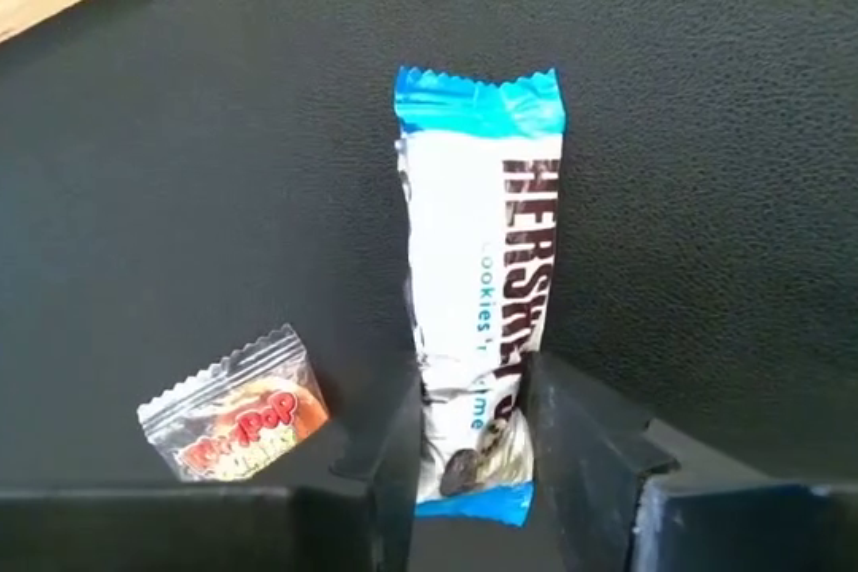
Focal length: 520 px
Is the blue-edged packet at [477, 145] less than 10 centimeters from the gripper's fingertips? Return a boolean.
True
